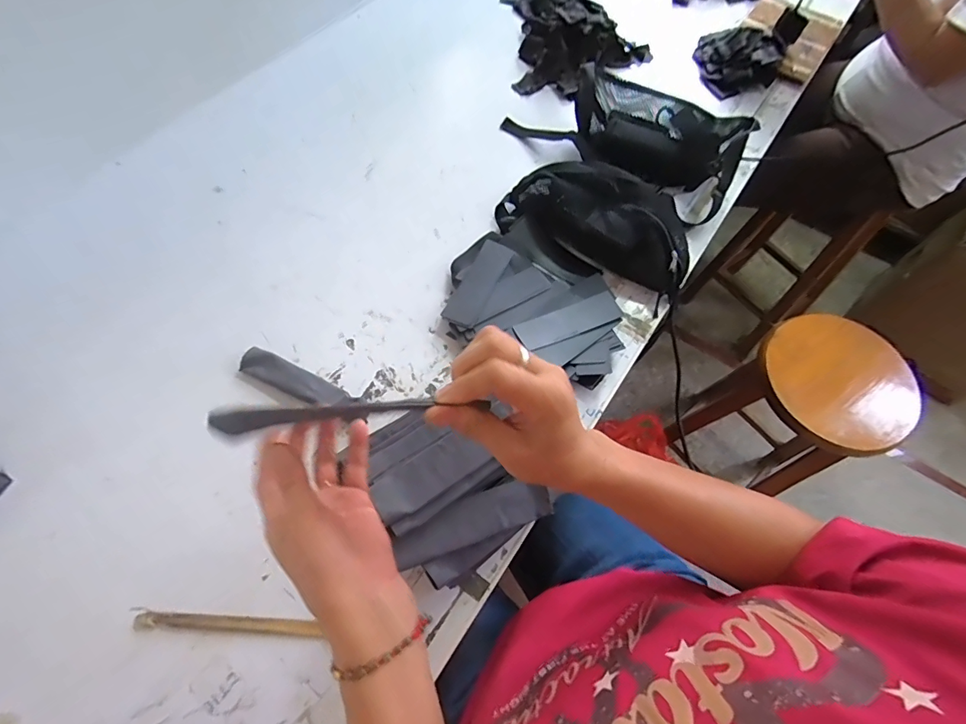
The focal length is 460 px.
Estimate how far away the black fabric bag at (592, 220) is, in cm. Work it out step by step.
Edge pixels: (508, 193), (687, 271)
Actual size ≈ 28.8 cm
Size in the image = sqrt((687 - 508)^2 + (271 - 193)^2) = 195 px
Depth = focal length * actual size / size in the image = 460 * 28.8 / 195 = 67.9 cm
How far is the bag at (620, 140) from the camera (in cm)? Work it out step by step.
Edge pixels: (506, 118), (707, 221)
Actual size ≈ 37.7 cm
Size in the image = sqrt((707 - 506)^2 + (221 - 118)^2) = 226 px
Depth = focal length * actual size / size in the image = 460 * 37.7 / 226 = 76.7 cm
